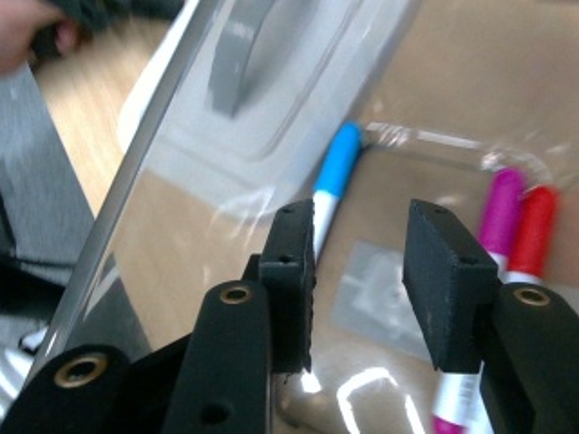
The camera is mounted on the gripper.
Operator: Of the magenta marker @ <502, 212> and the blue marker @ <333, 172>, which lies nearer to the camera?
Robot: magenta marker
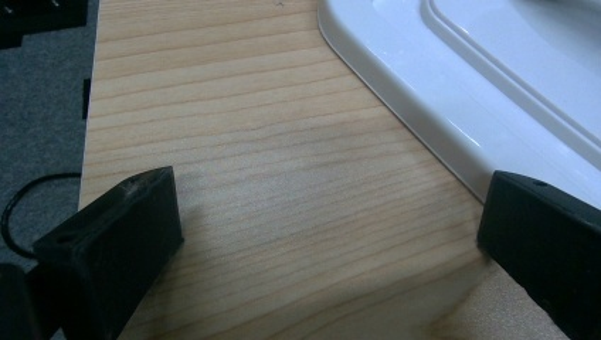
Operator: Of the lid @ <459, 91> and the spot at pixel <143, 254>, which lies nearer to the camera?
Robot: spot at pixel <143, 254>
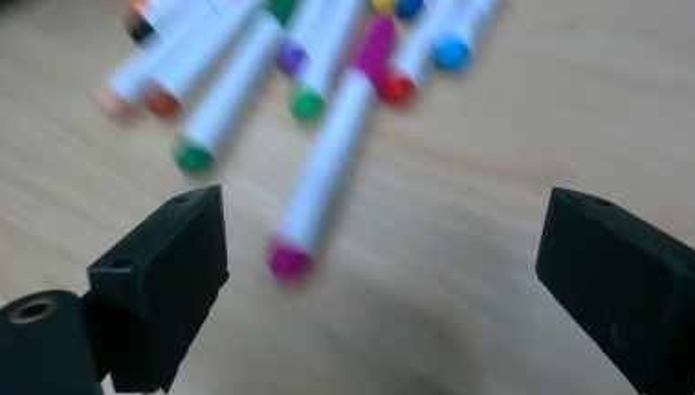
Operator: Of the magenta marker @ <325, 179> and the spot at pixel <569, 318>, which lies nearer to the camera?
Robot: spot at pixel <569, 318>
